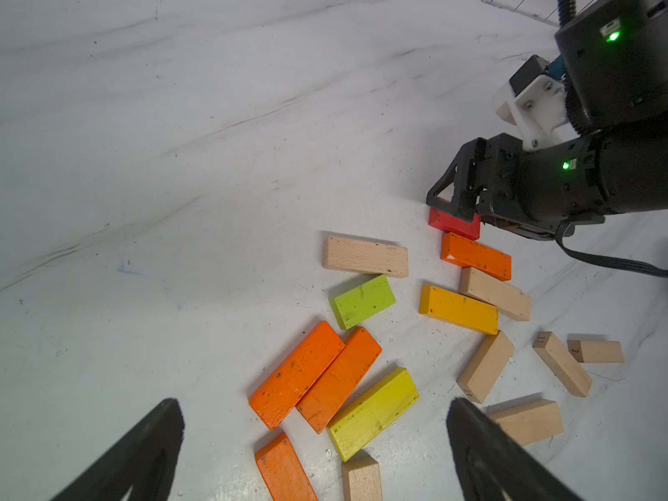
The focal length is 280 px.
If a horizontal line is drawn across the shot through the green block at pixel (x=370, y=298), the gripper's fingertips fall below it.
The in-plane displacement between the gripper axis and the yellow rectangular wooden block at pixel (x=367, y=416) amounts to 5 cm right and 14 cm down.
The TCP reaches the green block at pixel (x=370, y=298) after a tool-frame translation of 6 cm right, 7 cm down and 16 cm forward.
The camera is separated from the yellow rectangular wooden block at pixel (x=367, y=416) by 25 cm.
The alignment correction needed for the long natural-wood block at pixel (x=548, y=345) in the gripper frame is 28 cm right and 15 cm down.
